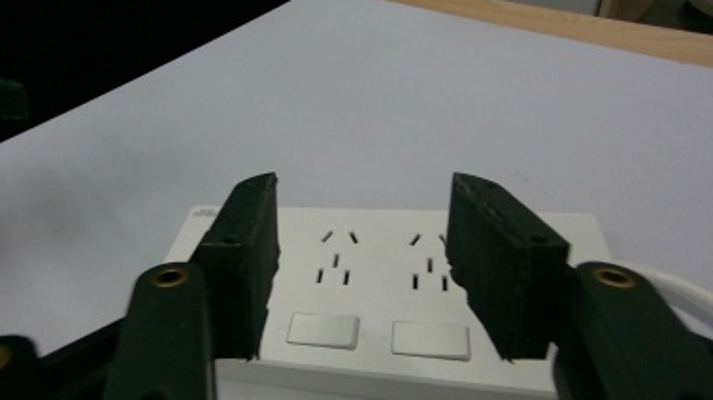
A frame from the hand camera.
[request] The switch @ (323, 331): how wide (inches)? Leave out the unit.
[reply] 0.5
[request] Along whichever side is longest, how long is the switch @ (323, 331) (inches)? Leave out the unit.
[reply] 1.1
